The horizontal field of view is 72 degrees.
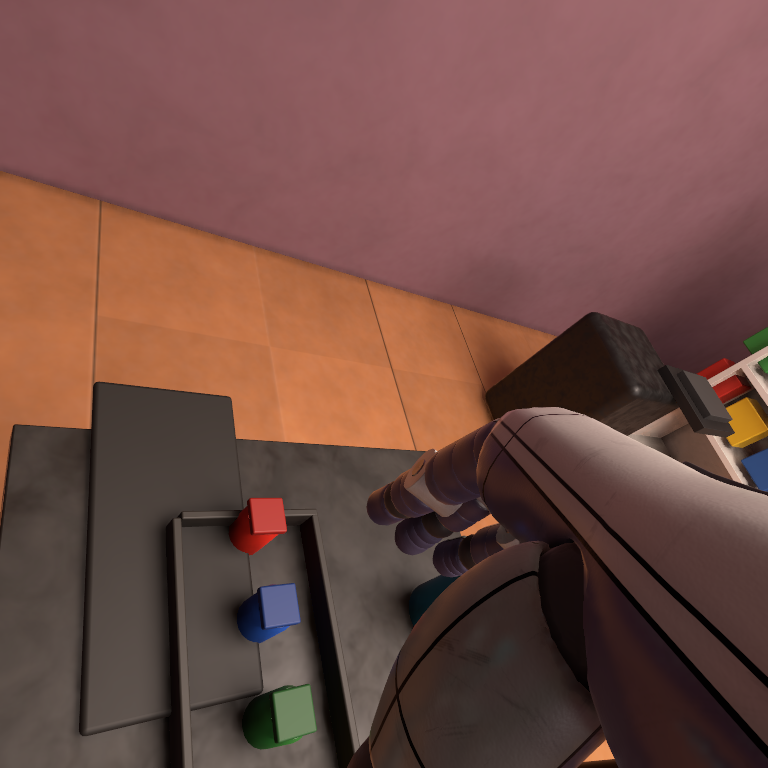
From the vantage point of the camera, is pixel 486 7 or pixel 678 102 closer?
pixel 486 7

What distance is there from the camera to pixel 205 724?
422mm

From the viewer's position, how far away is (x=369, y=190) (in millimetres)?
2016

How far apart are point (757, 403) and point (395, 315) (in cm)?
185.4

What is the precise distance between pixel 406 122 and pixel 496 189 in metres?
0.532

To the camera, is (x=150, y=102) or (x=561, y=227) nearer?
(x=150, y=102)

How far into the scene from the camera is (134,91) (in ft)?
4.991

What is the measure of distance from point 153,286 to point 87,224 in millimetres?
285

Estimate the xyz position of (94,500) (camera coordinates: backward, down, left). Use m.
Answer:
(-0.456, 0.101, 0.250)

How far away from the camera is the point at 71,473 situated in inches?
18.34

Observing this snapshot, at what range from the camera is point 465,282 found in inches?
103.70

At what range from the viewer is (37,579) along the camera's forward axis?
0.411m

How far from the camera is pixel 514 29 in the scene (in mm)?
1631

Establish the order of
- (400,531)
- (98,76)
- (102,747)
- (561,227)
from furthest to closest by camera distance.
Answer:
(561,227), (98,76), (102,747), (400,531)

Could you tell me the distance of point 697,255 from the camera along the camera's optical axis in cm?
292.3

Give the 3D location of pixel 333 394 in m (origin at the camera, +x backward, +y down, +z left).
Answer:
(-1.917, 0.038, 0.183)

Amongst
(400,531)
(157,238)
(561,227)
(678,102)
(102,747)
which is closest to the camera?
(400,531)

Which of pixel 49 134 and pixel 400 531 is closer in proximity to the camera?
pixel 400 531

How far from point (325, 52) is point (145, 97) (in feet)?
1.781

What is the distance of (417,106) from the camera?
1771mm

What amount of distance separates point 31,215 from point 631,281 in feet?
9.289

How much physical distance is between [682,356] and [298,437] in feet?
11.405

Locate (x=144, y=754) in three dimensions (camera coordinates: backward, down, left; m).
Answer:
(-0.390, 0.274, 0.177)
